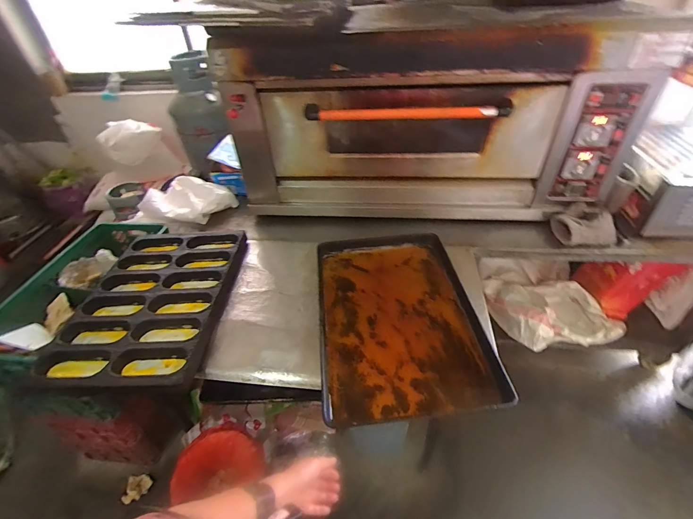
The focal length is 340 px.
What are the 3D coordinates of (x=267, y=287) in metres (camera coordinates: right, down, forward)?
(-0.242, 0.086, 1.056)

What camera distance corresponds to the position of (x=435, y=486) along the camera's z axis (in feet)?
3.89

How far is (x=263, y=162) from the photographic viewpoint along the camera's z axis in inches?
50.68

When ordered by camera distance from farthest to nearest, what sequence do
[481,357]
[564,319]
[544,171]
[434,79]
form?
[564,319] > [544,171] > [434,79] > [481,357]

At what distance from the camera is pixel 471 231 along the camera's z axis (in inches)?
54.29

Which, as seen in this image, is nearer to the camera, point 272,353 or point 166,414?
point 272,353

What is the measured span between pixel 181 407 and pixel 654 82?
1.81m

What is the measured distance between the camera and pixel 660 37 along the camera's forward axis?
0.88 m

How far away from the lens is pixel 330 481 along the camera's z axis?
0.63m

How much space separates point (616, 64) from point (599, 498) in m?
1.36

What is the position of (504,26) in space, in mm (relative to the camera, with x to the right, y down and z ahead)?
(421, -622, 919)

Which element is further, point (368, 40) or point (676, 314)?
point (676, 314)

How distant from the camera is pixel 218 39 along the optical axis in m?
0.97

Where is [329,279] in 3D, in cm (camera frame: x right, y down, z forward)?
(-5.1, 6.1, 104.6)

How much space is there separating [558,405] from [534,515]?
411mm

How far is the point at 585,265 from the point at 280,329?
4.958 ft

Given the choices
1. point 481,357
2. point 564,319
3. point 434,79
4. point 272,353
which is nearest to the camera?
point 481,357

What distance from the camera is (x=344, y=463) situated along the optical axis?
1305 millimetres

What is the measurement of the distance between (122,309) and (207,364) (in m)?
0.32

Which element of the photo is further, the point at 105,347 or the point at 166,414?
the point at 166,414

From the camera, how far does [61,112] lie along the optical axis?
5.890 ft

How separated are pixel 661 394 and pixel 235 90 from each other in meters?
2.05

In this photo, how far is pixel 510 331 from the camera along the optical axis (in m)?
1.45
